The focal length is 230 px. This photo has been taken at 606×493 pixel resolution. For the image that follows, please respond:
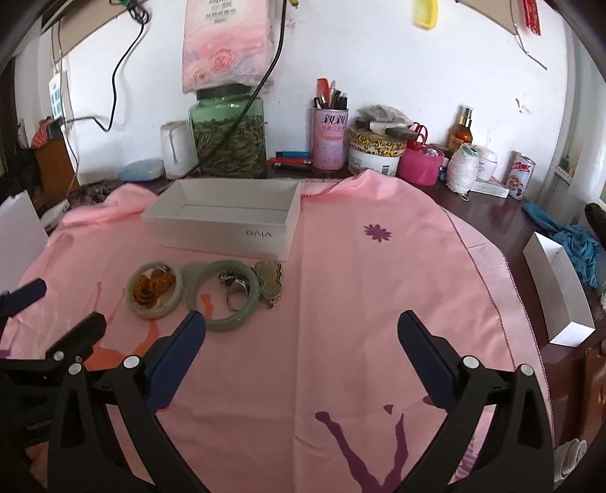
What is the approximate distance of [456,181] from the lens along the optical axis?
0.368m

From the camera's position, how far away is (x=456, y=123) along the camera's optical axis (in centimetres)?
37.4

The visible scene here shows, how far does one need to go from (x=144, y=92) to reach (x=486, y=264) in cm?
68.8

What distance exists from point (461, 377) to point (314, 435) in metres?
0.115

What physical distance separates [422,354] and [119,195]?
0.427 meters

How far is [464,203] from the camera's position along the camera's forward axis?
358 mm

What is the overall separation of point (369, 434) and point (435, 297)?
14.8 cm

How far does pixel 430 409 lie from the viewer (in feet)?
0.410

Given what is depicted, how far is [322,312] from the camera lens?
0.651 ft

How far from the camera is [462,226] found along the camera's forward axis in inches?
10.65

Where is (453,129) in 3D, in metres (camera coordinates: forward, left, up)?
(0.380, -0.336, 0.260)

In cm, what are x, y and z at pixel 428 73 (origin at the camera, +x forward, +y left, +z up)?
(31.2, -25.4, 34.8)

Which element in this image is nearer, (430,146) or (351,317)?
(351,317)

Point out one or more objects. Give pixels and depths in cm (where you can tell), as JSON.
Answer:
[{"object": "metal-rimmed jade pendant", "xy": [269, 283], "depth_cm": 21.1}, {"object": "open white box", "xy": [220, 233], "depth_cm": 23.1}, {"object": "amber bead bracelet", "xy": [155, 284]}]

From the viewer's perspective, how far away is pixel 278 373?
157 millimetres

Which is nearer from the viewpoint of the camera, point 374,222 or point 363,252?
point 363,252

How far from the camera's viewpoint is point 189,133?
383 millimetres

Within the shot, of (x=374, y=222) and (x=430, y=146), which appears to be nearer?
(x=374, y=222)
